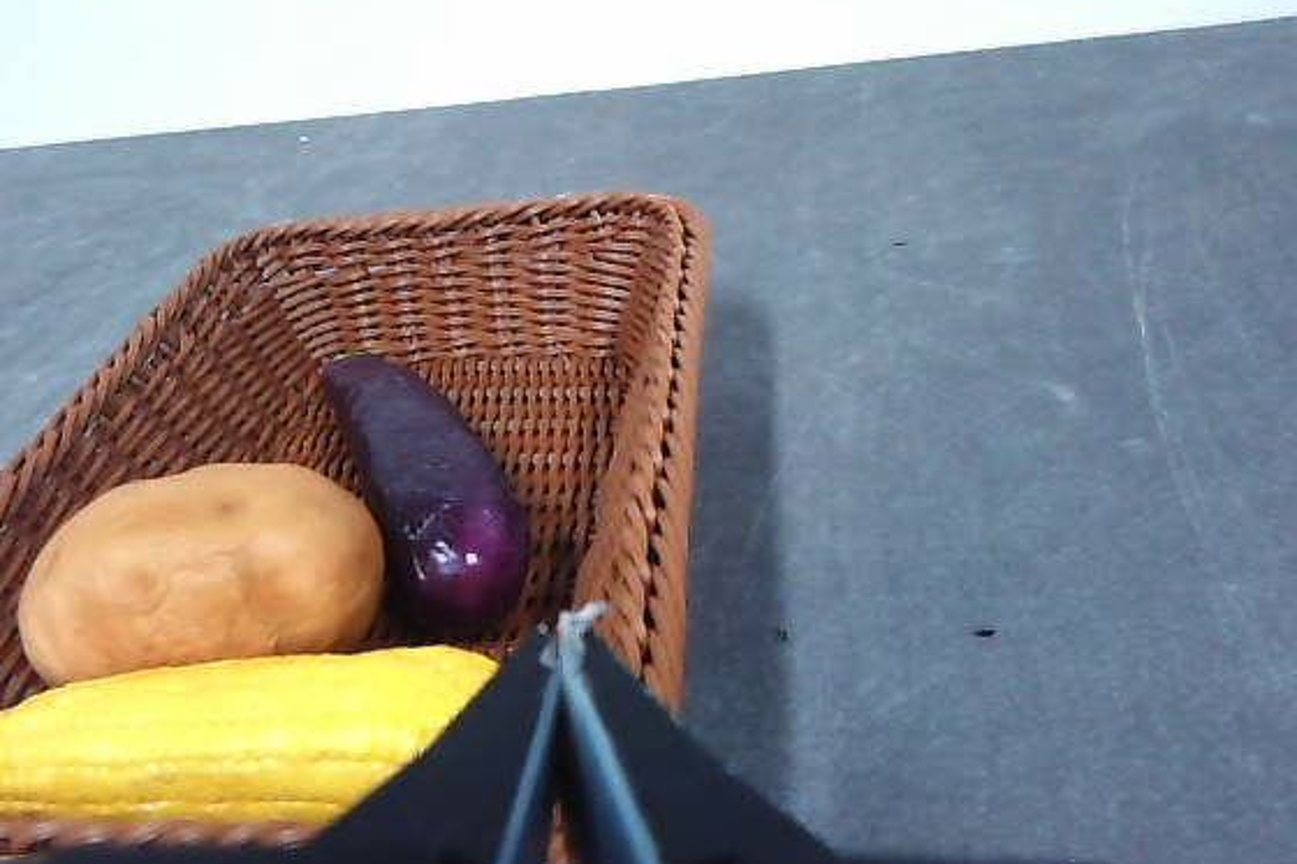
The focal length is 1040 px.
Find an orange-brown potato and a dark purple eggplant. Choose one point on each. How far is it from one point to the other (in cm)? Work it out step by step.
Orange-brown potato: pixel (200, 568), depth ≈ 24.5 cm
Dark purple eggplant: pixel (429, 489), depth ≈ 27.9 cm
Offset across the image ≈ 5.2 cm
Depth offset = 27.9 - 24.5 = 3.4 cm
Total distance = sqrt(offset across the image^2 + depth offset^2) = sqrt(5.2^2 + 3.4^2) = 6.2 cm
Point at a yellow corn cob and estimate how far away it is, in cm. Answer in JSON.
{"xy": [223, 735], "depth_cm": 21.9}
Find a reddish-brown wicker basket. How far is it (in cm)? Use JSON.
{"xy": [658, 432], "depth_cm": 27.1}
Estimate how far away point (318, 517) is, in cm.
25.5
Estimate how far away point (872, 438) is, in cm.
35.6
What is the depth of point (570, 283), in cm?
40.1
